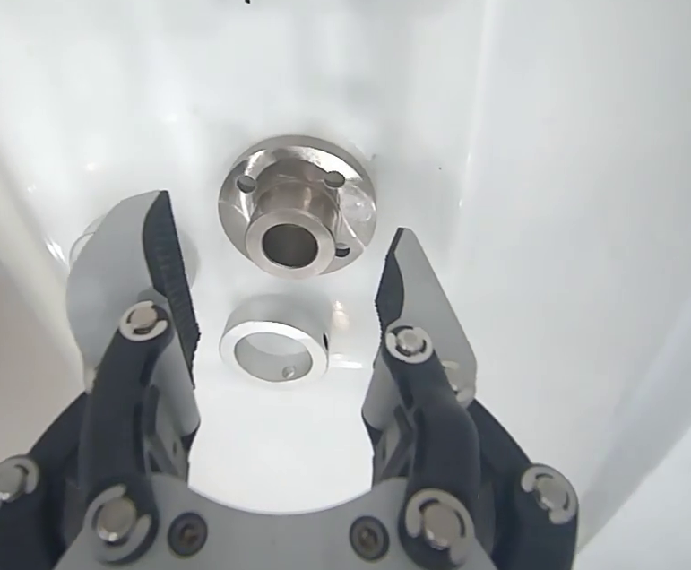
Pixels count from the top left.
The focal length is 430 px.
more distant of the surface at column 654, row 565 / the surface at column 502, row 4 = surface at column 654, row 565
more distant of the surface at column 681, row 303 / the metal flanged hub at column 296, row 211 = surface at column 681, row 303
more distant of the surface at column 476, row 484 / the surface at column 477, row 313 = surface at column 477, row 313
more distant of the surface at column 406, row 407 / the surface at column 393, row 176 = surface at column 393, row 176
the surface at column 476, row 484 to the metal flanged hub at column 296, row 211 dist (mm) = 86
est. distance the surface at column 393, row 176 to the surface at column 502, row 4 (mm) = 58
